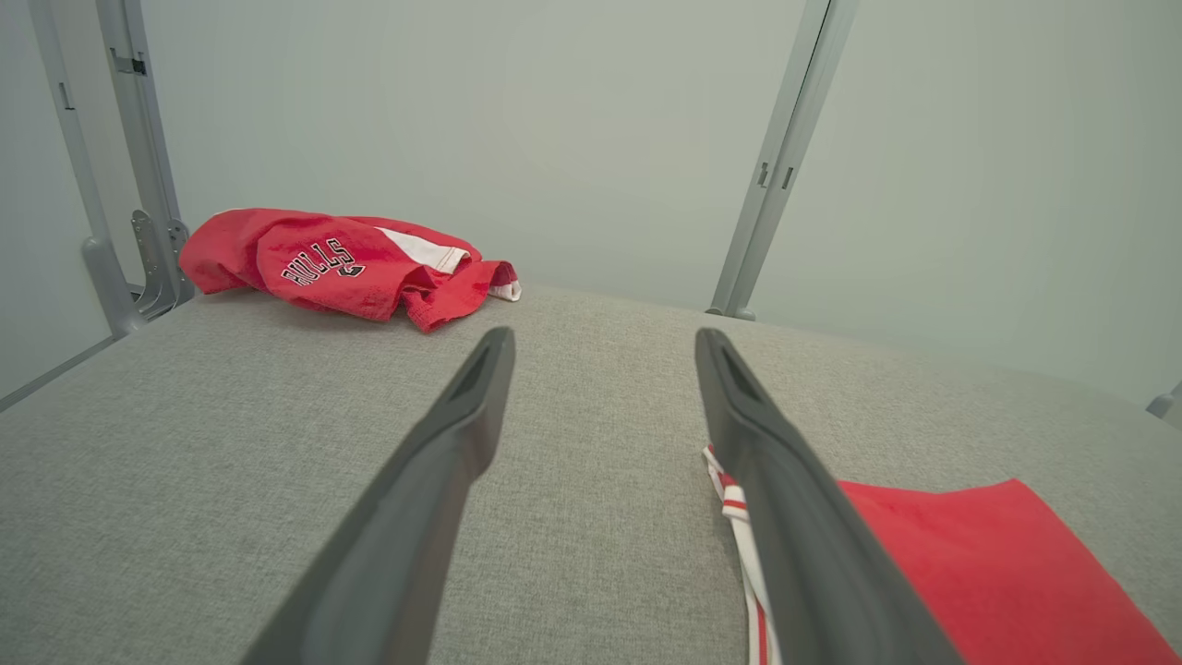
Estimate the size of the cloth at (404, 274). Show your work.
Actual span ≈ 28.0 cm
Edge pixels: (192, 237), (519, 295)
Span in the image = √((519 - 192)² + (295 - 237)²) = 332 px
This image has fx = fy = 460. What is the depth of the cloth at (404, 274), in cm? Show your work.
Depth = focal length · actual span / span in the image = 460 · 28.0 / 332 = 38.8 cm
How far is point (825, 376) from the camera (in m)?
0.404
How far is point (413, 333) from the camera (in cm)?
35.2
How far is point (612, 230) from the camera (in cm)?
69.1
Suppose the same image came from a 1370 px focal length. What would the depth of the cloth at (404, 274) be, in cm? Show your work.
Depth = focal length · actual span / span in the image = 1370 · 28.0 / 332 = 115.5 cm
